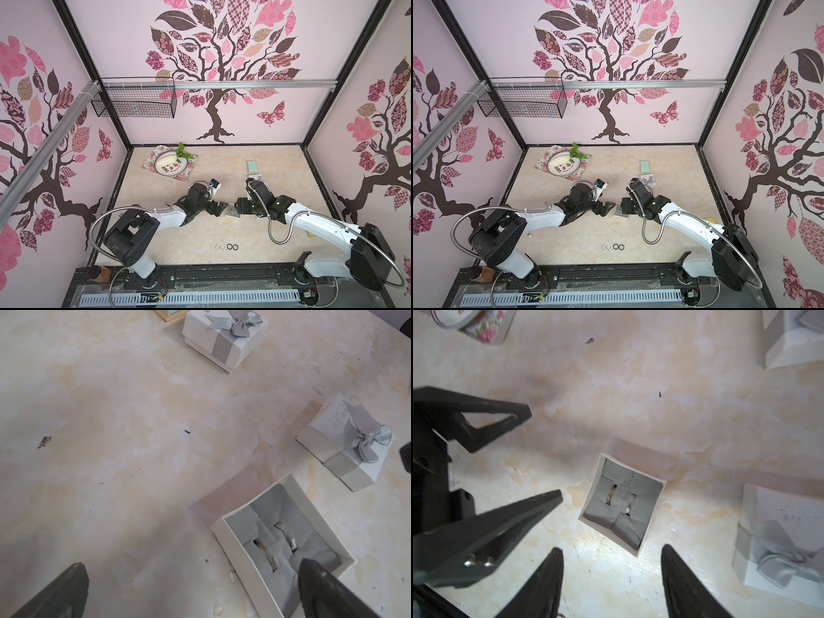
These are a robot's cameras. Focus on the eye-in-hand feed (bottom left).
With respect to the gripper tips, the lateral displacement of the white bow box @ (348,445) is 15.1 cm to the right.
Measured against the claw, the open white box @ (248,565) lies right.
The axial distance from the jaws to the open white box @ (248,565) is 4.0 cm.
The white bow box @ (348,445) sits 21.3 cm from the camera.
